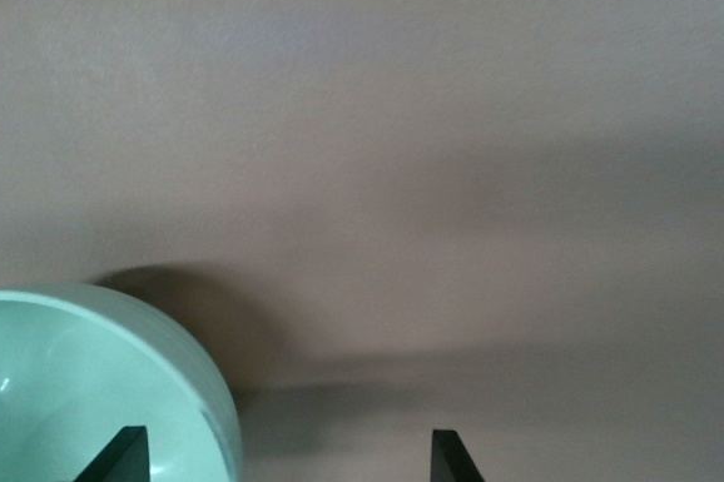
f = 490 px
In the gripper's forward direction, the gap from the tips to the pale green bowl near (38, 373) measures 5.4 centimetres.
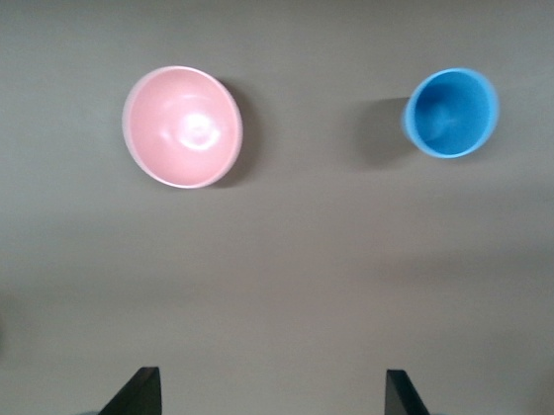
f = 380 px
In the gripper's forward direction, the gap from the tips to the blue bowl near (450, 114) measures 31.4 centimetres.
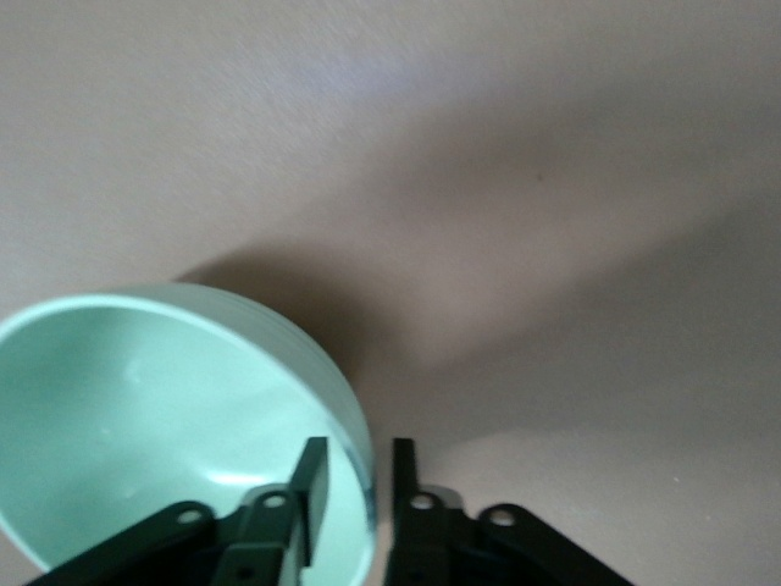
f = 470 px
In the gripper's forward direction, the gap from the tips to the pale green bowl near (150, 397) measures 3.0 centimetres.
